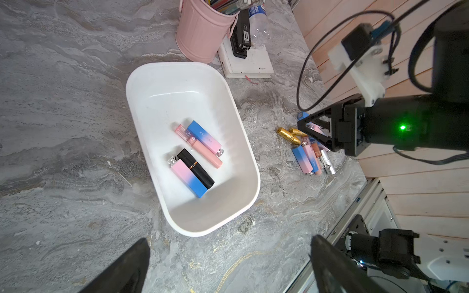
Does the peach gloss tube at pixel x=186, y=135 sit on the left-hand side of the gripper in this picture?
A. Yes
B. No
A.
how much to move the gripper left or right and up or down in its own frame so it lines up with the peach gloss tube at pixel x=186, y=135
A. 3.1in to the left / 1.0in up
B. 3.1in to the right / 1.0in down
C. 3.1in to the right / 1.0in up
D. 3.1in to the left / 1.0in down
D.
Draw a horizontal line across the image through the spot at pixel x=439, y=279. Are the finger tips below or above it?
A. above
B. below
A.
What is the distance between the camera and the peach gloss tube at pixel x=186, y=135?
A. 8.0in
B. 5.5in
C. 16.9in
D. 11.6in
D.
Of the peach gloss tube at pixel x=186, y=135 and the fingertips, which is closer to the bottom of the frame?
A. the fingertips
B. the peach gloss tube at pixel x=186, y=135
A.
